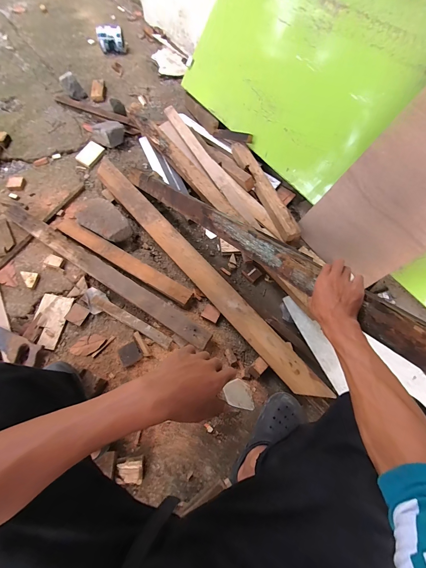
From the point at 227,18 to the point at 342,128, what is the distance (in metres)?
0.706

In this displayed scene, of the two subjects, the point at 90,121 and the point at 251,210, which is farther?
the point at 90,121

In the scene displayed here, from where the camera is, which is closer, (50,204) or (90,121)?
(50,204)

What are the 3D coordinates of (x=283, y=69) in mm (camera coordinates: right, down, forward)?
(264, -799, 992)

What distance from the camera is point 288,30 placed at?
963 mm

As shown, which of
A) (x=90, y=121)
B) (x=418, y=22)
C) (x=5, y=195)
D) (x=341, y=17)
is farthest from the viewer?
(x=90, y=121)

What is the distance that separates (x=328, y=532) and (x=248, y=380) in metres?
0.483

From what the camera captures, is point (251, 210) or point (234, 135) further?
point (234, 135)

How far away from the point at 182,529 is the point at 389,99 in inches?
46.79

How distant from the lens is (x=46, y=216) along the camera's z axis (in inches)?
41.17

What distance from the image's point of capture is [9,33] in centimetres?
168.1

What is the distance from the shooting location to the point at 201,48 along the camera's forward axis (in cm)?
119.0

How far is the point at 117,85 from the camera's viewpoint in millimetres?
1472

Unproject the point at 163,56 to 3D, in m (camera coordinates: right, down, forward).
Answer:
(-0.282, -1.311, 1.536)

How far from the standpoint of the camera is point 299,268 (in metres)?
0.560

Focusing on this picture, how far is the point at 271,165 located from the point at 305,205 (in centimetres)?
21.3

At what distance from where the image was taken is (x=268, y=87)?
1040 millimetres

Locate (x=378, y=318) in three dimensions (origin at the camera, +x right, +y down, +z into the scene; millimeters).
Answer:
(282, 58, 454)

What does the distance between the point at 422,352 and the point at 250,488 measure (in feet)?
1.102

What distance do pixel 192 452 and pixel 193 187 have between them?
887mm

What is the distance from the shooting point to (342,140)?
0.931 meters

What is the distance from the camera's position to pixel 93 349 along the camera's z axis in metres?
0.849

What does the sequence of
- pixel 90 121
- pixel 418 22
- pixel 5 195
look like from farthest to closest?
pixel 90 121, pixel 5 195, pixel 418 22
